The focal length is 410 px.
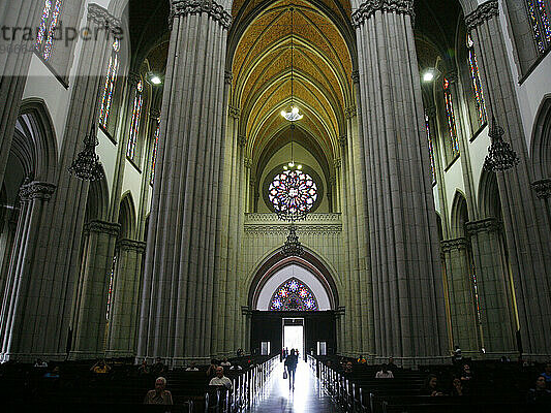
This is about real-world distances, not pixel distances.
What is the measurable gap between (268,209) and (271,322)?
9340mm

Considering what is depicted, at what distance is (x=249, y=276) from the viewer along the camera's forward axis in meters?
26.1

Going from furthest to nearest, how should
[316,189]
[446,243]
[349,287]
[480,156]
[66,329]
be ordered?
1. [316,189]
2. [349,287]
3. [446,243]
4. [480,156]
5. [66,329]

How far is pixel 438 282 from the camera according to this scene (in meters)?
11.0

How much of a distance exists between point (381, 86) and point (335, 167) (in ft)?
58.0

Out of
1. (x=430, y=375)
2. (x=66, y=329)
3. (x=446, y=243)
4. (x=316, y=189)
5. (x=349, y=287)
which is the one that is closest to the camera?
(x=430, y=375)

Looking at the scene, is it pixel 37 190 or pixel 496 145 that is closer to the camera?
pixel 496 145

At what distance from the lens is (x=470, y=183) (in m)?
17.2

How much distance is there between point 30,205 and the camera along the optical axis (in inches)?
476

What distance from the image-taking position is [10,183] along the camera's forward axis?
62.3ft

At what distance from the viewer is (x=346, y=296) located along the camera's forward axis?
25546 mm

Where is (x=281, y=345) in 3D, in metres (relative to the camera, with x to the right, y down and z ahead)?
(0.52, 11.36, 33.78)

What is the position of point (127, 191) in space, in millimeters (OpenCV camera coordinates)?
(-7048, -717, 19872)

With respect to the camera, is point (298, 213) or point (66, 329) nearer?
point (66, 329)

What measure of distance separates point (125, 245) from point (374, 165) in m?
13.5

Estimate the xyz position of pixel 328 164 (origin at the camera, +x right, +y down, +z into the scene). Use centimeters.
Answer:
(445, -353, 3476)

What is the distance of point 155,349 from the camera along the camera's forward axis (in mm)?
10639

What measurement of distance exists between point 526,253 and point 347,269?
45.7 ft

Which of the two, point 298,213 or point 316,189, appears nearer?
point 298,213

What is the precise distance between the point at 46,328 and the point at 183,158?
598 cm

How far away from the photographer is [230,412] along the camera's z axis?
837 cm

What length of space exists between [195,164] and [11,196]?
1206cm

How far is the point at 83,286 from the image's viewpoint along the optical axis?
54.8 ft
